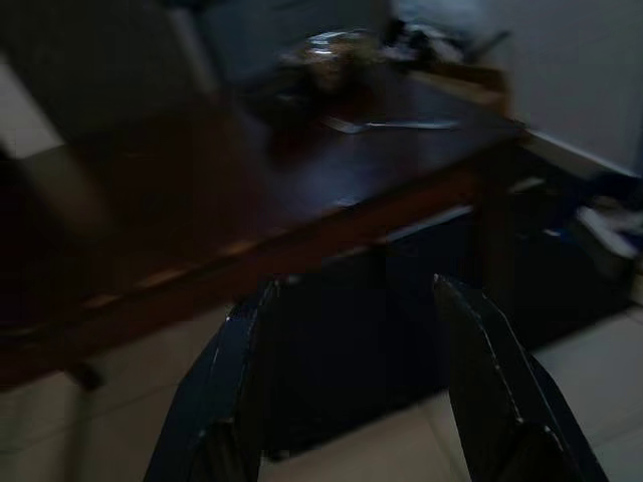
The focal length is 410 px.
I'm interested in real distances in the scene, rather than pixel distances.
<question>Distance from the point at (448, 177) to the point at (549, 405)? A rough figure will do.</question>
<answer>Approx. 0.38 meters</answer>
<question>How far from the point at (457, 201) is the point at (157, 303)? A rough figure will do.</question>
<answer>Approx. 0.34 meters</answer>
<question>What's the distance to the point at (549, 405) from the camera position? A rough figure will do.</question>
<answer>Approx. 0.07 meters</answer>
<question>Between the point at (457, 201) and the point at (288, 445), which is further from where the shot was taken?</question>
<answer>The point at (288, 445)</answer>
